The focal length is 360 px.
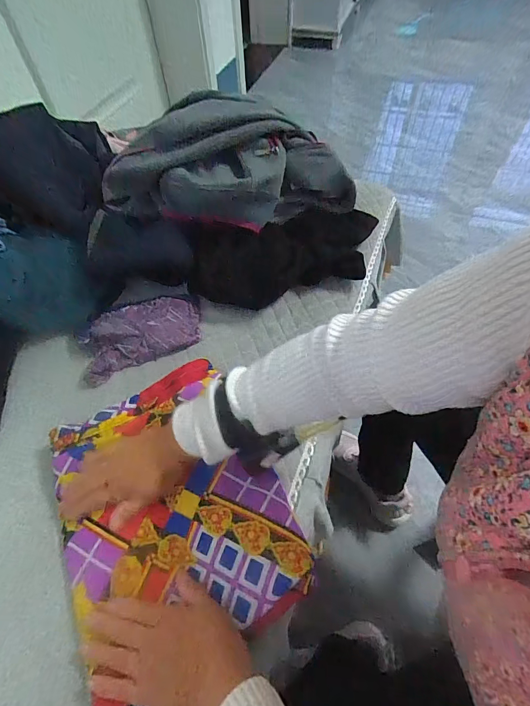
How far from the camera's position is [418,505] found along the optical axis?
0.80 metres

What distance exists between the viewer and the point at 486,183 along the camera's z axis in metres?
1.29

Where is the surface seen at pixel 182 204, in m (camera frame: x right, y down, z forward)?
(-0.128, -0.229, 0.553)

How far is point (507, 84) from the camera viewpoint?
1.06 metres

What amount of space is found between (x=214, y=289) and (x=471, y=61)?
3.253 ft

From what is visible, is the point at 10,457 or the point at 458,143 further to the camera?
the point at 458,143

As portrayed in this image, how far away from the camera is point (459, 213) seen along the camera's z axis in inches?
51.83

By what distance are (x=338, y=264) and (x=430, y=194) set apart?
0.87 m

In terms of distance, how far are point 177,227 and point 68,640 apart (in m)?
0.53

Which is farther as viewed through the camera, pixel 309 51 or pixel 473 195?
pixel 309 51

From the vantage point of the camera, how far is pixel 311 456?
1.483ft

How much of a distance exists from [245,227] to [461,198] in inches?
42.65

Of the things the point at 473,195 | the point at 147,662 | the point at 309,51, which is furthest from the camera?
the point at 309,51

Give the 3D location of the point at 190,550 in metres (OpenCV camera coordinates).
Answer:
(-0.079, 0.208, 0.377)

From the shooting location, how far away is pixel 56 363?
20.66 inches

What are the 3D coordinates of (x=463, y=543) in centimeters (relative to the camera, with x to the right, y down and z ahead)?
(12.4, 11.9, 22.3)

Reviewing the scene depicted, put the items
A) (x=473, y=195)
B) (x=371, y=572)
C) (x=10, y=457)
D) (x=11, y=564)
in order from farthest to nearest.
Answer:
(x=473, y=195)
(x=371, y=572)
(x=10, y=457)
(x=11, y=564)

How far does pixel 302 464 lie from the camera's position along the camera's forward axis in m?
0.45

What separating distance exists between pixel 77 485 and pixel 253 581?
22.7cm

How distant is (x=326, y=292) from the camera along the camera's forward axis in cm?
57.4

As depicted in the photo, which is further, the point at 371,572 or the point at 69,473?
the point at 371,572

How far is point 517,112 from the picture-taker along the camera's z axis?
1.13 metres

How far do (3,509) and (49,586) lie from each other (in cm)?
11.2
